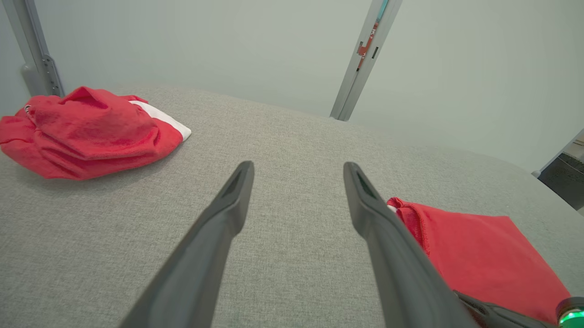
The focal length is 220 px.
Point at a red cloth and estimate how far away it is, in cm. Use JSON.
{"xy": [80, 137], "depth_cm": 18.6}
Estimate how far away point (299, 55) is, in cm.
69.0
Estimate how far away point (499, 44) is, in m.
0.652
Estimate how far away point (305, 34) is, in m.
0.654
